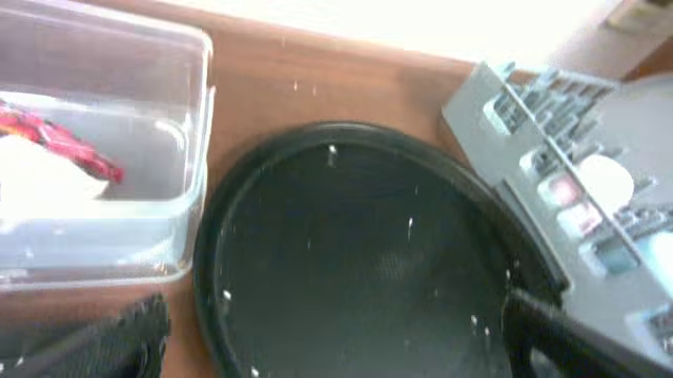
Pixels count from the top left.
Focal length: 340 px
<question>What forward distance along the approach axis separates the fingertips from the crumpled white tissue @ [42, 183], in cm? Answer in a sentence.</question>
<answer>The crumpled white tissue @ [42, 183] lies ahead of the gripper tips, along the gripper axis, by 14.9 centimeters.</answer>
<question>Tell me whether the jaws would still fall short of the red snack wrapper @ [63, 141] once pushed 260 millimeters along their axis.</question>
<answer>Nope</answer>
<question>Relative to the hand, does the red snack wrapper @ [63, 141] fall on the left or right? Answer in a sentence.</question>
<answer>The side of the gripper that the red snack wrapper @ [63, 141] is on is the left.</answer>
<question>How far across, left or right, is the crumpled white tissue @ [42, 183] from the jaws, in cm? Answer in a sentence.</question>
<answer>The left/right displacement of the crumpled white tissue @ [42, 183] relative to the tool tip is 21.2 centimeters to the left.</answer>
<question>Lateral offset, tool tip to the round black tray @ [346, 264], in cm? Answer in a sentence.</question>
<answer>The side offset from the fingertips to the round black tray @ [346, 264] works out to 1.0 centimeters to the right.</answer>
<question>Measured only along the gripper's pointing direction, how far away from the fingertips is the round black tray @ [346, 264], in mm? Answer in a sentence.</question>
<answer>The remaining forward travel before the fingers are even with the round black tray @ [346, 264] is 187 millimeters.</answer>
